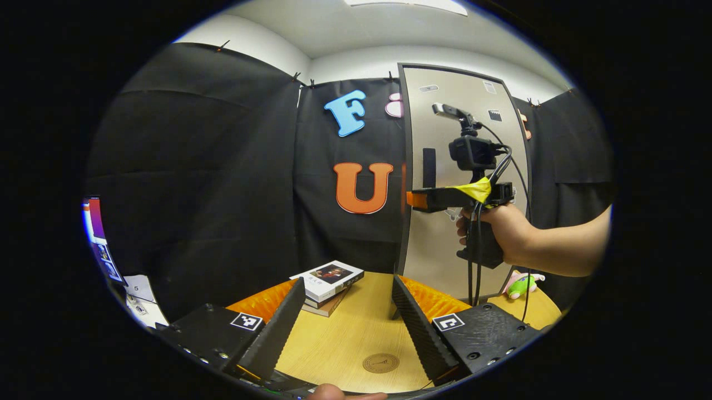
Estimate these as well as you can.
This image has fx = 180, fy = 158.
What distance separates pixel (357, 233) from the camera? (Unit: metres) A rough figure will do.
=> 0.89 m
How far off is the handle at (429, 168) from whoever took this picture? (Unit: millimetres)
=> 383 mm
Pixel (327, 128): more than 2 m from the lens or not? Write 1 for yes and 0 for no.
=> 0
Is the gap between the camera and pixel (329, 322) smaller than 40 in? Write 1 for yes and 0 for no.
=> 1
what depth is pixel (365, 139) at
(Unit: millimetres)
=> 890 mm
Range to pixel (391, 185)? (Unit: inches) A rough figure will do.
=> 33 in
